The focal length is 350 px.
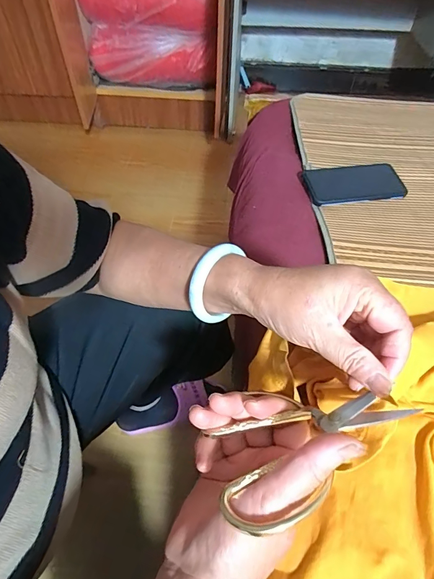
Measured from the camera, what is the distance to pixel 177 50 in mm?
1373

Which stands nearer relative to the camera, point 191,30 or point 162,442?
point 162,442

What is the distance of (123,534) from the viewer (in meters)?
0.642

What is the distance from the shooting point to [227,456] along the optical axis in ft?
0.852

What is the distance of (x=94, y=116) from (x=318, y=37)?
1108 mm

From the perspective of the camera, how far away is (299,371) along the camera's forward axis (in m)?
0.318

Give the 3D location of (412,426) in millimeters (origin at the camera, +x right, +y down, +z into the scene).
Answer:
(187, 131, 338)

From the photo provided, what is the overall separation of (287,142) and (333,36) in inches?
54.35

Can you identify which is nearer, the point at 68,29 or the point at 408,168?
the point at 408,168

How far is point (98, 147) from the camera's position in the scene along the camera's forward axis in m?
1.547

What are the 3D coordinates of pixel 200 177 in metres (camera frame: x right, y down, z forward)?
(-0.061, -0.416, 1.318)

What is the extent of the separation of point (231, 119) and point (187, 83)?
8.99 inches

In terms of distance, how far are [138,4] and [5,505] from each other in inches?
61.96

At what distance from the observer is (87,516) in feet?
2.166

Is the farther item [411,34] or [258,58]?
[258,58]

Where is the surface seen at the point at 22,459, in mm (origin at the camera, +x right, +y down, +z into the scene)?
(-170, 148, 309)

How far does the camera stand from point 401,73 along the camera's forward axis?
5.572 ft

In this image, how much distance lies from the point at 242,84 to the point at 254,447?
1.960m

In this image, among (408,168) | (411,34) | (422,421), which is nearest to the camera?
(422,421)

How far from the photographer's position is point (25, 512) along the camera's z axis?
0.302 meters

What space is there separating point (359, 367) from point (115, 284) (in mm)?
258

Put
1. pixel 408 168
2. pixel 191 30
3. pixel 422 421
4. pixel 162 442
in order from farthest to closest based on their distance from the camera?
1. pixel 191 30
2. pixel 162 442
3. pixel 408 168
4. pixel 422 421

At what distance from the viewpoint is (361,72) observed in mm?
1759
